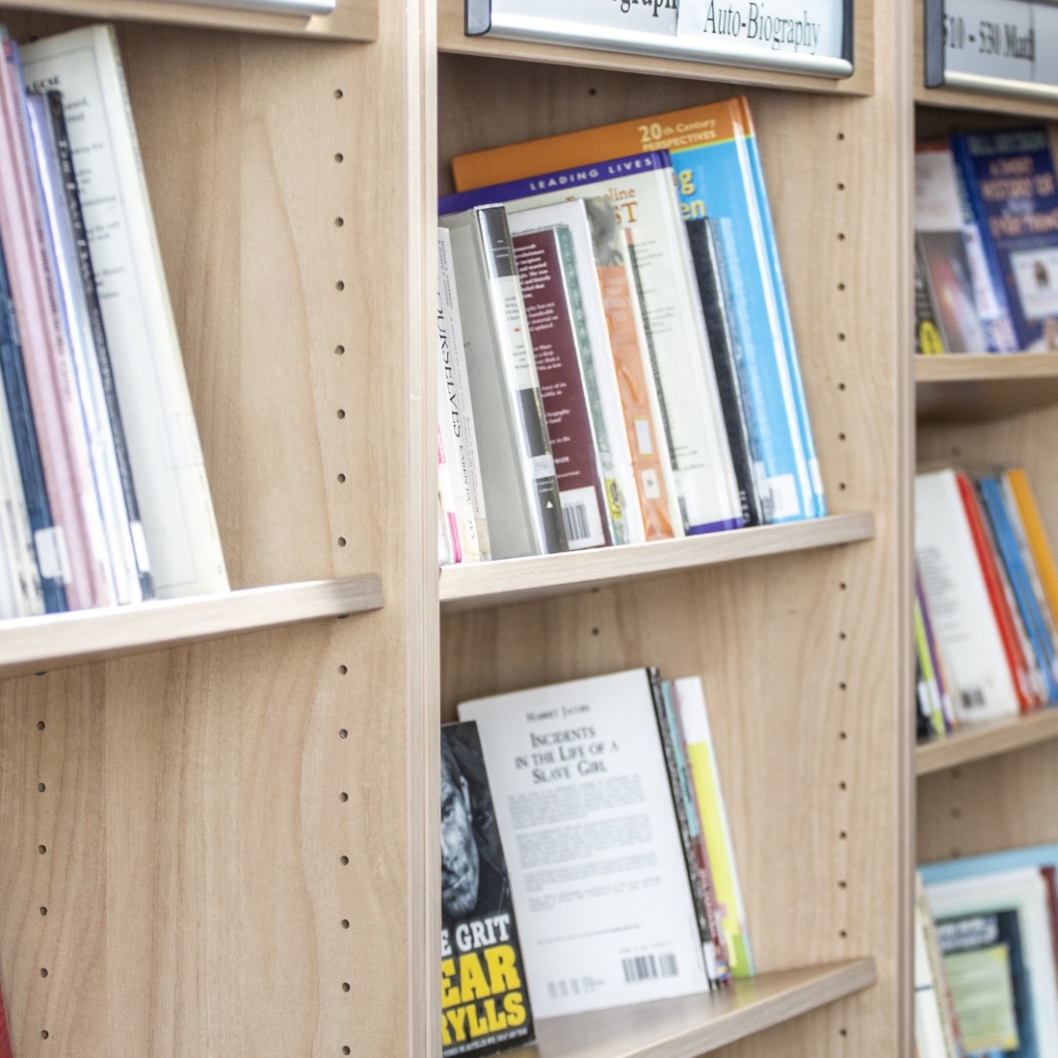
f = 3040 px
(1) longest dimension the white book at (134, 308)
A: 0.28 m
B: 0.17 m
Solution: A
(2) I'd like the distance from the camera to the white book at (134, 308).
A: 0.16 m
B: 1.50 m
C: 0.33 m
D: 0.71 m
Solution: B
